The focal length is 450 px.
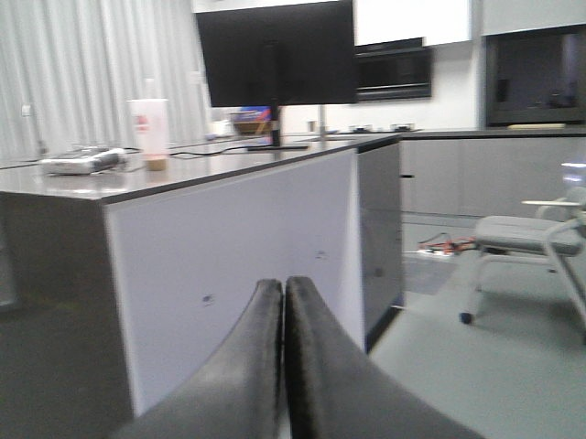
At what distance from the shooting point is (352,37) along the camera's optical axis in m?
1.700

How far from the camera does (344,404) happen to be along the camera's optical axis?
2.58 inches

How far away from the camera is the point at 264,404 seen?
2.56 inches

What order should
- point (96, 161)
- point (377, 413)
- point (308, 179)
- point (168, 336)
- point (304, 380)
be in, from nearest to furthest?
point (377, 413) → point (304, 380) → point (168, 336) → point (96, 161) → point (308, 179)

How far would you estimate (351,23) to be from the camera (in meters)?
1.694

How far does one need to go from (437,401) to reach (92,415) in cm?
119.6

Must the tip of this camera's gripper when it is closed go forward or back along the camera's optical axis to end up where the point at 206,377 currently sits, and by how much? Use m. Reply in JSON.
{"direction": "back", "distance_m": 0.047}

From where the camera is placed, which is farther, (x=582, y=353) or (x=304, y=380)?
(x=582, y=353)

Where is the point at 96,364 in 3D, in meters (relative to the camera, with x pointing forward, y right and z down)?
(0.862, -0.349, 0.314)

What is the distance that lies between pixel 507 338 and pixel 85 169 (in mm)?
1849

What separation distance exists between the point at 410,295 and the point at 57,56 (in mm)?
3450

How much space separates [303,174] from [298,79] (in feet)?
1.729

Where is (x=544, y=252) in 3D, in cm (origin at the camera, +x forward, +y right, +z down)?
(204.3, 117.3, 24.4)

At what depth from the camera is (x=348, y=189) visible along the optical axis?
175.3 cm

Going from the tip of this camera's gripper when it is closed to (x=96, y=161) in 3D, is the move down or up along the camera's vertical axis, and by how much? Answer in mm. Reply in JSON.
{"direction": "up", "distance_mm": 125}

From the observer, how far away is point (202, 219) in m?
0.993

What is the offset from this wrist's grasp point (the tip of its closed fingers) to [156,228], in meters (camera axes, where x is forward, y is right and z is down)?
(0.753, -0.242, 0.027)

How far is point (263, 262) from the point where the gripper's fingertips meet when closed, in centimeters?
124.8

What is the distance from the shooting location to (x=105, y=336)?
83.3cm

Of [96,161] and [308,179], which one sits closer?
[96,161]

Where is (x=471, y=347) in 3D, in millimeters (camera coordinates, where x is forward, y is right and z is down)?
(1955, 810, 638)

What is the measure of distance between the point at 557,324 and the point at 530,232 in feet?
1.414

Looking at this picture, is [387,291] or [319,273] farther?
[387,291]

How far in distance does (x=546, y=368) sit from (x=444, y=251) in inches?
60.16

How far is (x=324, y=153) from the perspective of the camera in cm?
147.2

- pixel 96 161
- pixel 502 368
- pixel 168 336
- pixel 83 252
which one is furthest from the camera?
pixel 502 368

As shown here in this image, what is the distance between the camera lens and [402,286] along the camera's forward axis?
2.398 metres
